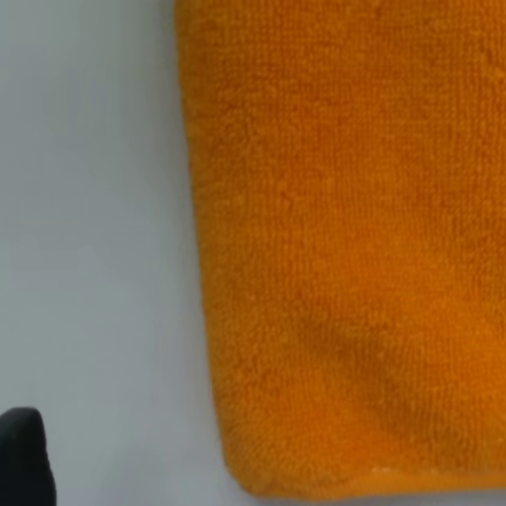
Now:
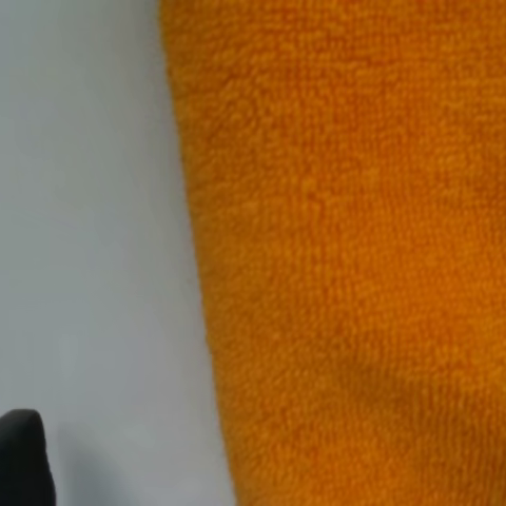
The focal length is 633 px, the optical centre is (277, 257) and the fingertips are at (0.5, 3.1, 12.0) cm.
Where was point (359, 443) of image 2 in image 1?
[312, 387]
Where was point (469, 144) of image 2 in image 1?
[398, 165]
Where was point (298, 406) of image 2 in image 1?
[266, 354]
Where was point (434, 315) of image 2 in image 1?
[369, 287]
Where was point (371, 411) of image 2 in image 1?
[321, 361]
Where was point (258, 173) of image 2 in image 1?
[246, 175]
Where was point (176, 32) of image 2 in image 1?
[191, 74]
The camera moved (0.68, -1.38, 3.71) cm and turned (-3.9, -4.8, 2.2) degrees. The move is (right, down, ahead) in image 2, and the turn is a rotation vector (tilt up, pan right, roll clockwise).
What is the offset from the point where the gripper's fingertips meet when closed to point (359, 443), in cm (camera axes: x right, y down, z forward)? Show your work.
Match in image 1: (312, 387)
Lens distortion: small
With the camera's turn undone = (312, 387) rotated by (3.9, 4.8, -2.2) degrees = (369, 341)
Parallax in y = 341 - 443 = -102 px
Pixels from centre = 341 - 257 = 84 px
Depth = (focal length * move down - pixels from centre * move ahead) / parallax = (633 * (-1.38) - 84 * 3.71) / (-102) = (-873.54 - 311.64) / (-102) = -1185.18 / (-102) = 11.6 cm
Right of the camera = (x - centre x) * depth / focal length = (359 - 277) * 11.6 / 633 = 1.5 cm
Down from the camera = (y - centre y) * depth / focal length = (443 - 257) * 11.6 / 633 = 3.4 cm
From the fingertips = (right, down, depth) - fingertips = (1.5, 3.4, 11.6) - (0.5, 3.1, 12.0) = (1.0, 0.3, -0.4) cm
Is that point where the fingertips would close? yes
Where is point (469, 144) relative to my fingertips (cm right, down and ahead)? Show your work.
Match in image 1: (398, 165)
Lens distortion: small
With the camera's turn undone = (398, 165) rotated by (3.9, 4.8, -2.2) degrees = (451, 112)
Parallax in y = 112 - 144 = -32 px
Pixels from centre = 112 - 257 = -145 px
Depth = (focal length * move down - pixels from centre * move ahead) / parallax = (633 * (-1.38) - (-145) * 3.71) / (-32) = (-873.54 - (-537.95)) / (-32) = -335.59 / (-32) = 10.5 cm
Right of the camera = (x - centre x) * depth / focal length = (469 - 277) * 10.5 / 633 = 3.2 cm
Down from the camera = (y - centre y) * depth / focal length = (144 - 257) * 10.5 / 633 = -1.9 cm
From the fingertips = (right, down, depth) - fingertips = (3.2, -1.9, 10.5) - (0.5, 3.1, 12.0) = (2.7, -5.0, -1.5) cm
Is that point where the fingertips would close? no
